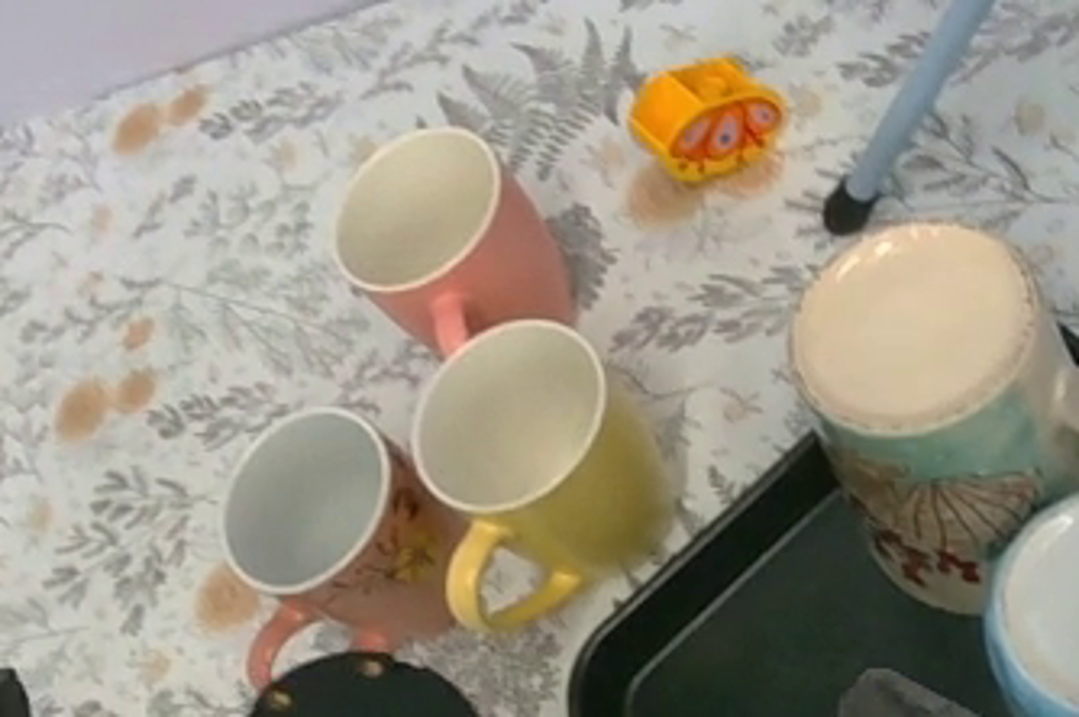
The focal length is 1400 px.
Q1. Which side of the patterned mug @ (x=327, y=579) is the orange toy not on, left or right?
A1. left

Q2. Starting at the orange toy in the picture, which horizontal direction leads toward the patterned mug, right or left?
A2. left

